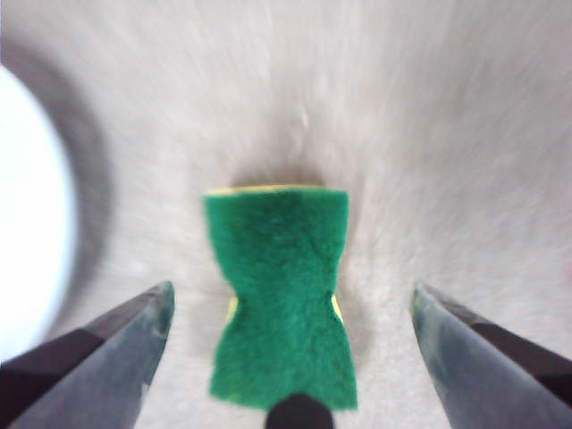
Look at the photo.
**Which is farther from the spot the photo was taken from, the sponge at column 280, row 290 or the spot at column 61, row 53?
[1] the sponge at column 280, row 290
[2] the spot at column 61, row 53**
2

**Which sits in front relative to the camera, the spot at column 200, row 206 or the spot at column 293, row 298?
[1] the spot at column 200, row 206
[2] the spot at column 293, row 298**
2

**Is the camera more than 48 cm away from the spot at column 508, row 325?
[1] No
[2] Yes**
1

**Give the depth of the spot at column 105, row 302 relative to the camera.
[1] 22.0 cm
[2] 31.5 cm**
1

**What is the distance between the camera and the spot at column 369, row 210?
[1] 63.9 cm
[2] 36.8 cm
[3] 21.1 cm
[4] 12.2 cm**
3

**Estimate the camera's range to the spot at column 137, row 58.
[1] 10.1 cm
[2] 22.2 cm**
2

